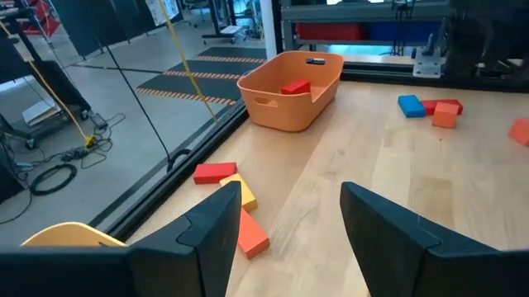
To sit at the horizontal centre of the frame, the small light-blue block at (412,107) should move left.
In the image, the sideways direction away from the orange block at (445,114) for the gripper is left.
